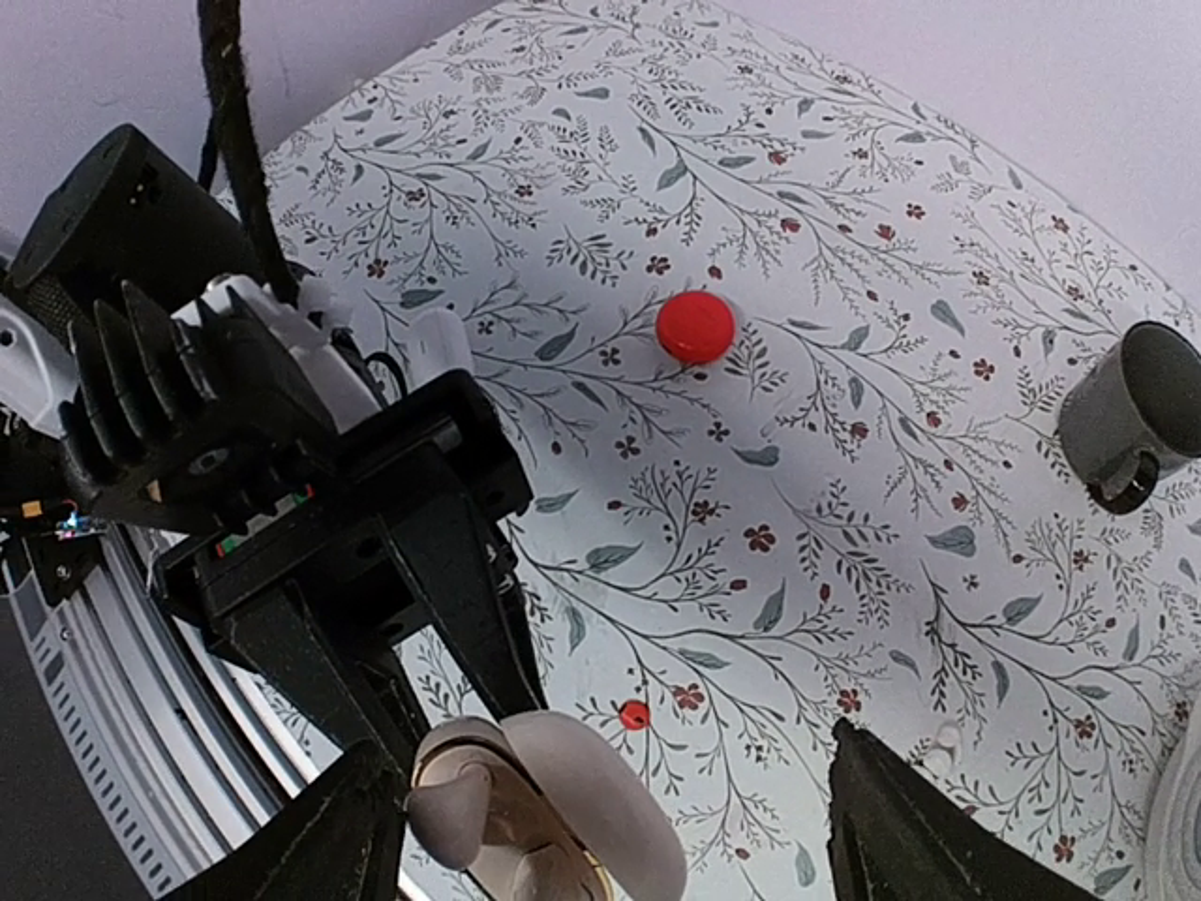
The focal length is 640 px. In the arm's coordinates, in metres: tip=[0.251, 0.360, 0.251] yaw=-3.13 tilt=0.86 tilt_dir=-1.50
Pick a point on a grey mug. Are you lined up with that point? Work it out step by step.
Grey mug: pixel (1132, 417)
Going straight down, the gripper lands at: (615, 768)
Gap right in the image ~ 0.285 m
Gap up in the image ~ 0.129 m
Image right, in the arm's axes = (cos(yaw), sin(yaw)) = (cos(-3.13), sin(-3.13)) = (-1.000, -0.012)
Image up, in the arm's axes = (-sin(yaw), cos(yaw)) = (0.012, -1.000)
Move = gap right * image right + gap up * image up = 0.285 * (-1.000, -0.012) + 0.129 * (0.012, -1.000) = (-0.283, -0.132) m
Target = tip + move = (0.251, 0.360) + (-0.283, -0.132) = (-0.032, 0.228) m
Length of the move = sqrt((-0.283)**2 + (-0.132)**2) = 0.312 m
Lined up (within 0.02 m)? 0.312 >= 0.02, so no
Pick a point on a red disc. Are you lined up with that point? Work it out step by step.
Red disc: pixel (695, 327)
Going straight down, the gripper lands at: (615, 768)
Gap right in the image ~ 0.042 m
Gap up in the image ~ 0.230 m
Image right, in the arm's axes = (cos(yaw), sin(yaw)) = (cos(-3.13), sin(-3.13)) = (-1.000, -0.012)
Image up, in the arm's axes = (-sin(yaw), cos(yaw)) = (0.012, -1.000)
Move = gap right * image right + gap up * image up = 0.042 * (-1.000, -0.012) + 0.230 * (0.012, -1.000) = (-0.039, -0.231) m
Target = tip + move = (0.251, 0.360) + (-0.039, -0.231) = (0.212, 0.129) m
Length of the move = sqrt((-0.039)**2 + (-0.231)**2) = 0.234 m
Lined up (within 0.02 m)? 0.234 >= 0.02, so no
